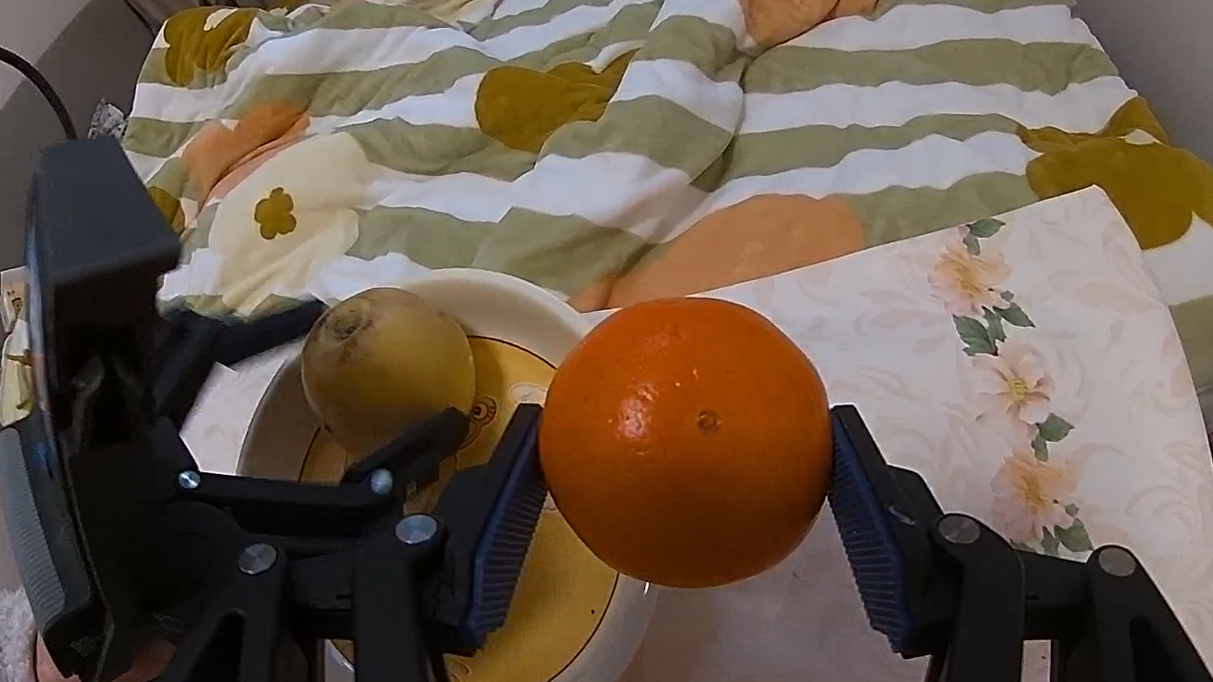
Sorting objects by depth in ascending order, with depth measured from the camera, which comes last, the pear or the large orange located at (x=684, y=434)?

The pear

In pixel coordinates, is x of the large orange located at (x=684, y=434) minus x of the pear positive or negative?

Positive

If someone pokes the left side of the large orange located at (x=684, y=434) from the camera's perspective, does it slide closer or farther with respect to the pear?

Farther

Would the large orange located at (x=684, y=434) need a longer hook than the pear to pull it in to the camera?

No

